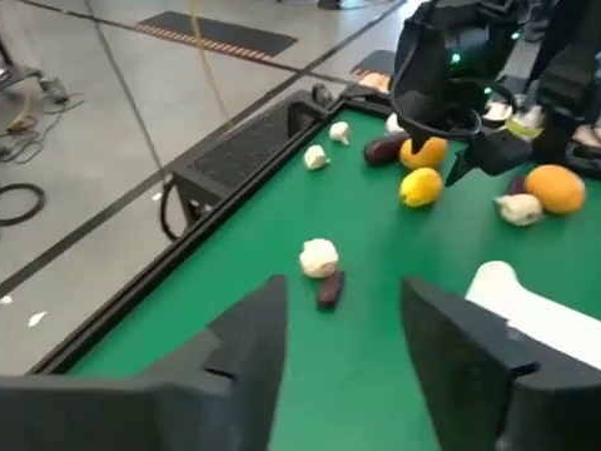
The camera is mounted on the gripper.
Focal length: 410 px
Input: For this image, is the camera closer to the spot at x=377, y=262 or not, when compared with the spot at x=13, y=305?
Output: yes
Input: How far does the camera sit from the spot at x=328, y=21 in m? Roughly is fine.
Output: about 3.9 m
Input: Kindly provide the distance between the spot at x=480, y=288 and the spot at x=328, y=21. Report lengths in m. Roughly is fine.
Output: about 4.0 m
